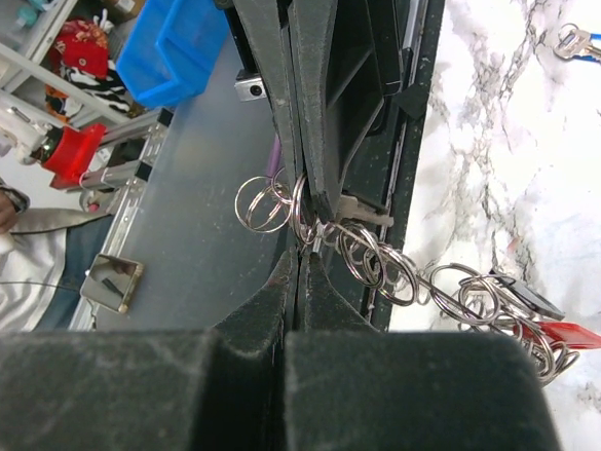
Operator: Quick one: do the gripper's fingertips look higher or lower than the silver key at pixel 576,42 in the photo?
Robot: lower
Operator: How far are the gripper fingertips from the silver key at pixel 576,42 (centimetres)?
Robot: 31.5
